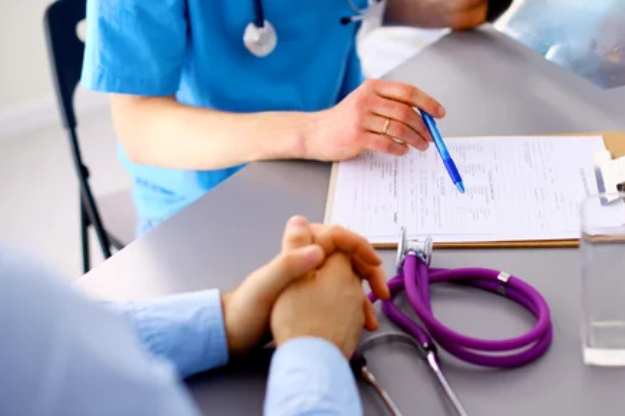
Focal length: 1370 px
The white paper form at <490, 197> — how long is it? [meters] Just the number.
0.28
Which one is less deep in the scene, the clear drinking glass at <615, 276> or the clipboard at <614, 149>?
clear drinking glass
